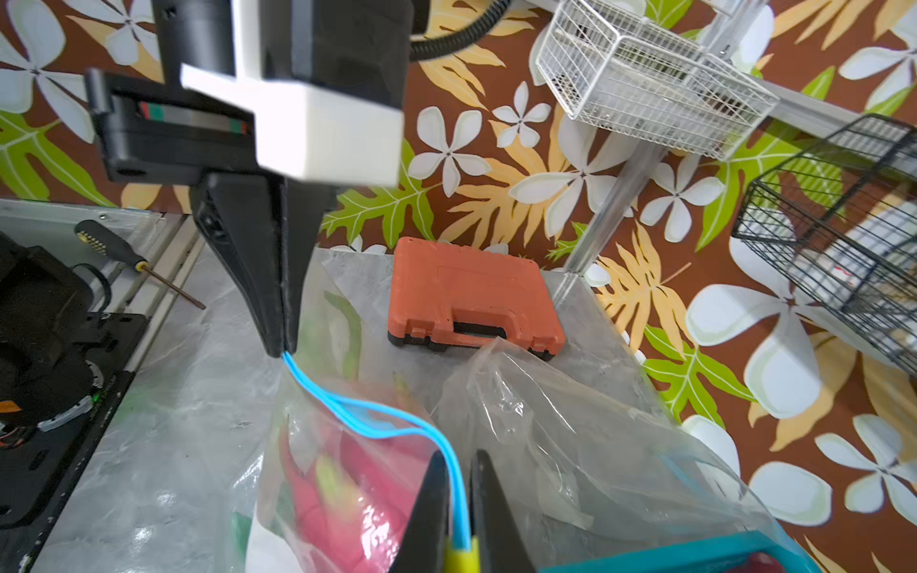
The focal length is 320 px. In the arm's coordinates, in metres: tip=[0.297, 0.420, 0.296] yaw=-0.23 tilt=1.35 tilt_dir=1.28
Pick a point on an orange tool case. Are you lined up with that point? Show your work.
Orange tool case: at (466, 293)
Going straight down, the gripper lands: below the picture
Error right in the picture ≈ 0.074 m
Error up in the picture ≈ 0.335 m
Picture right, in the arm's axes = (cos(yaw), sin(yaw)) = (cos(-0.23), sin(-0.23)) = (0.974, -0.228)
Picture up, in the arm's axes = (-sin(yaw), cos(yaw)) = (0.228, 0.974)
Move = error right × picture right + error up × picture up = 0.074 × (0.974, -0.228) + 0.335 × (0.228, 0.974) = (0.148, 0.309) m
Goal = tip + move = (0.297, 0.420) + (0.148, 0.309) = (0.445, 0.729) m
Distance to move = √(0.148² + 0.309²) = 0.343 m
Lined up (within 0.02 m)? 0.343 ≥ 0.02, so no
